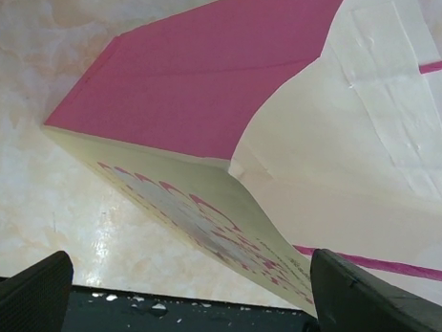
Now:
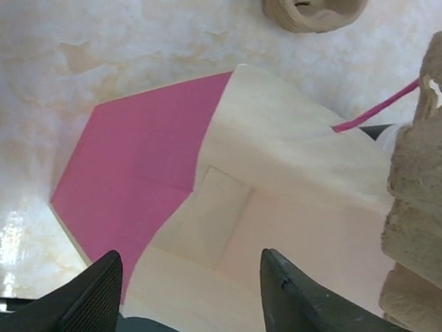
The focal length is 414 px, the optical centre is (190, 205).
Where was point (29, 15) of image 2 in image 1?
out of view
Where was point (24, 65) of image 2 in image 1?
[3, 9]
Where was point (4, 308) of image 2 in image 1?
out of view
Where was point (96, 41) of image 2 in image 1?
out of view
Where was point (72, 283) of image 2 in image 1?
on the gripper
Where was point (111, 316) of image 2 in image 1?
on the gripper
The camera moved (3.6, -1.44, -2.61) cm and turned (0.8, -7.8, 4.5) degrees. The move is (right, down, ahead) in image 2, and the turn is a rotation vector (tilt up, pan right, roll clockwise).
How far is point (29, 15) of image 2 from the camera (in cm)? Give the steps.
Match in image 1: out of view, so can't triangulate
Depth: about 36.7 cm
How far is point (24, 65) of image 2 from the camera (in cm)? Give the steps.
Match in image 1: (3, 9)
Lens distortion: small
Without the rotation = (3, 9) rotated by (-0.8, 7.8, -4.5) degrees = (55, 38)
Parallax in x = 55 - 24 = 31 px
Pixels from centre = 55 - 190 = -135 px
Depth = (focal length * move right - pixels from centre * move ahead) / parallax = (414 * 3.6 - (-135) * (-2.61)) / 31 = (1490.4 - 352.35) / 31 = 1138.05 / 31 = 36.7 cm
